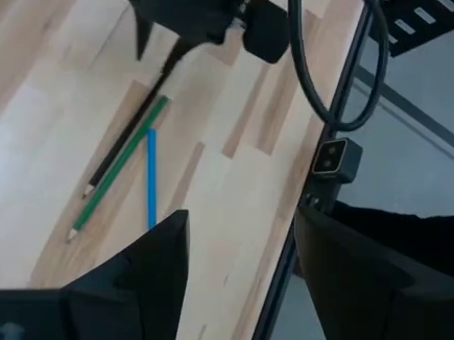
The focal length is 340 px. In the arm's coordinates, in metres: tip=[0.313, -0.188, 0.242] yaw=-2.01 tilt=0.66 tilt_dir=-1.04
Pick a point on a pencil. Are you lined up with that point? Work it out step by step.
Pencil: at (108, 180)
Going straight down, the gripper lands at: (120, 224)
Error right in the image ~ -0.014 m
Error up in the image ~ 0.042 m
Image right, in the arm's axes = (cos(yaw), sin(yaw)) = (cos(-2.01), sin(-2.01)) = (-0.425, -0.905)
Image up, in the arm's axes = (-sin(yaw), cos(yaw)) = (0.905, -0.425)
Move = error right * image right + error up * image up = -0.014 * (-0.425, -0.905) + 0.042 * (0.905, -0.425) = (0.044, -0.005) m
Goal = tip + move = (0.313, -0.188) + (0.044, -0.005) = (0.357, -0.193) m
Distance to move = sqrt(0.044**2 + (-0.005)**2) = 0.044 m
Lined up (within 0.02 m)? 0.044 >= 0.02, so no
